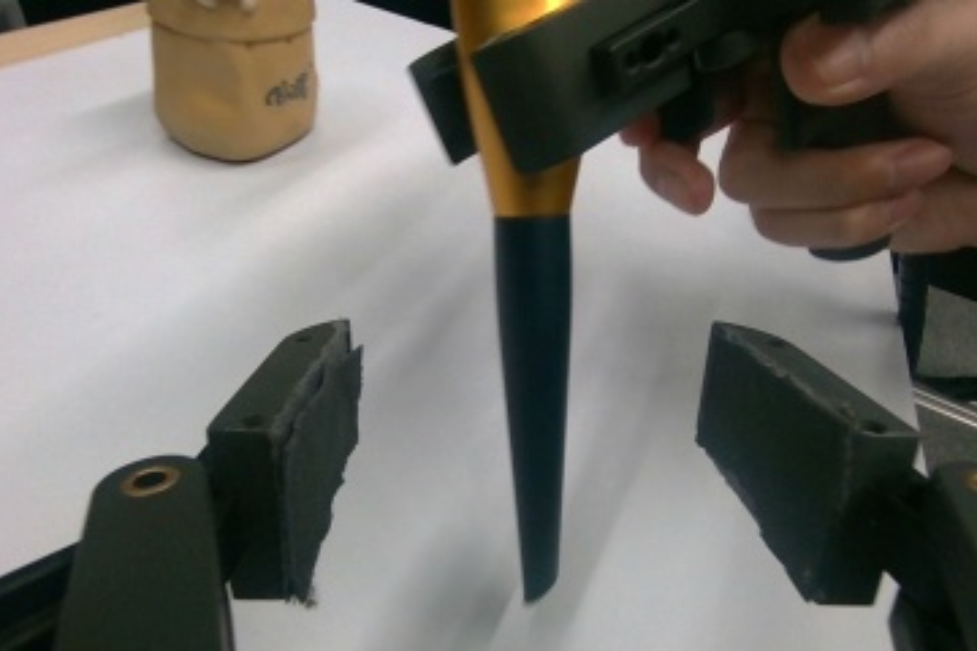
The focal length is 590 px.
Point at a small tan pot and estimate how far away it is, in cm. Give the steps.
Position in the image: (232, 74)
Edge pixels: (153, 81), (316, 81)
Span in the image = 316 - 153 = 163 px
True span ~ 7.6 cm
Depth = focal length * true span / span in the image = 590 * 7.6 / 163 = 27.5 cm
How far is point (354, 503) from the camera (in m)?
0.18
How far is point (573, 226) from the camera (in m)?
0.31
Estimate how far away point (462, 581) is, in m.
0.17
